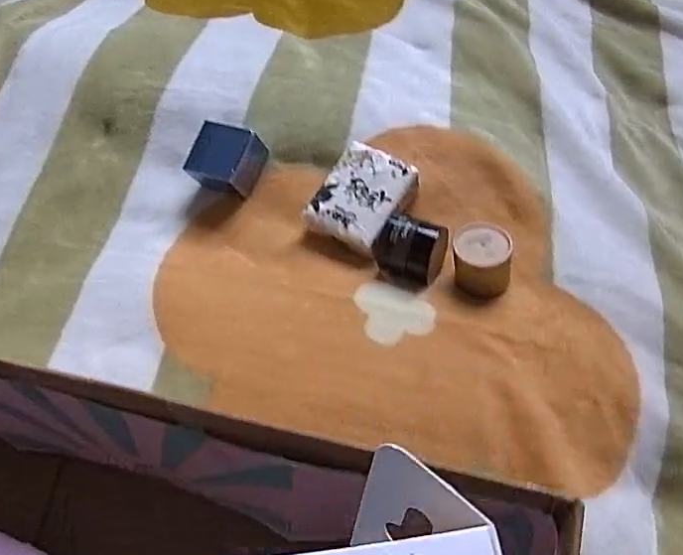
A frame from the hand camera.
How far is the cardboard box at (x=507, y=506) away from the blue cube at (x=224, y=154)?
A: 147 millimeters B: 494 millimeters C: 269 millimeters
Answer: C
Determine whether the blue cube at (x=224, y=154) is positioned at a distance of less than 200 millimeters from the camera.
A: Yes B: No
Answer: B
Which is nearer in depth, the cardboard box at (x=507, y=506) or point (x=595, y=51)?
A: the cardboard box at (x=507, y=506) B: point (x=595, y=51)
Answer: A
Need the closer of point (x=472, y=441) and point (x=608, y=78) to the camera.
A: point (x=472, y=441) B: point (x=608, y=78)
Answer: A
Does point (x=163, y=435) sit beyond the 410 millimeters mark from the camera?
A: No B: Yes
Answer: A
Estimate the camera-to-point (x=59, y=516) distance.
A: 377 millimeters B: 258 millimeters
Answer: B
